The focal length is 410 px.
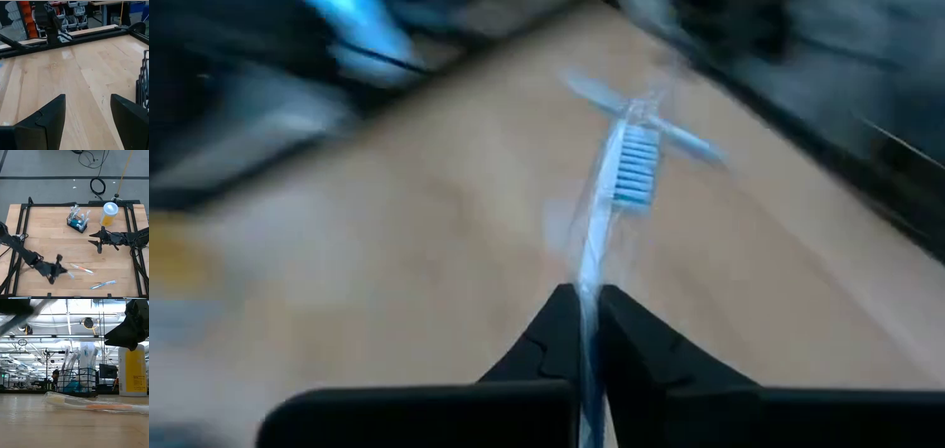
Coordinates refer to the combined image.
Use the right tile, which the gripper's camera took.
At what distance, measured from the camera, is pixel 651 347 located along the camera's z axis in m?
0.070

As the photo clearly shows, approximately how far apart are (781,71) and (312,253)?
1.459 feet

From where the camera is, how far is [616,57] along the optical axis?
0.422 meters

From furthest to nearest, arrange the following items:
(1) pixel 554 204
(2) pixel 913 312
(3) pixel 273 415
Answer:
(1) pixel 554 204 → (2) pixel 913 312 → (3) pixel 273 415

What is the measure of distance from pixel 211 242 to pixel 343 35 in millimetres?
297

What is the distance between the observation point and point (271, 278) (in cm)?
39.4

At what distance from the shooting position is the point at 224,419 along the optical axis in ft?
0.990

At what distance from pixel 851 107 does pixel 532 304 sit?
0.830 feet

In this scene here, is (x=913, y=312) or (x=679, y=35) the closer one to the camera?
(x=913, y=312)

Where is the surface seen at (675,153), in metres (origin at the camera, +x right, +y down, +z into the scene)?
(0.096, -0.052, 0.305)

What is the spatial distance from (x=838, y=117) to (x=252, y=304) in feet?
1.662

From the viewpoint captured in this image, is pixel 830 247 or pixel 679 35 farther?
pixel 679 35

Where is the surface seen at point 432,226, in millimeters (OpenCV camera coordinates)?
(-100, 2, 357)

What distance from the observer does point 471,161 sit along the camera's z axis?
1.307ft

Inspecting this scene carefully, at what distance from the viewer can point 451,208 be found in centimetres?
36.3

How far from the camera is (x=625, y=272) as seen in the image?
0.846 ft

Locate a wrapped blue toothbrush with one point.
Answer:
(630,168)

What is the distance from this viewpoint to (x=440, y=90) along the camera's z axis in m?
0.519
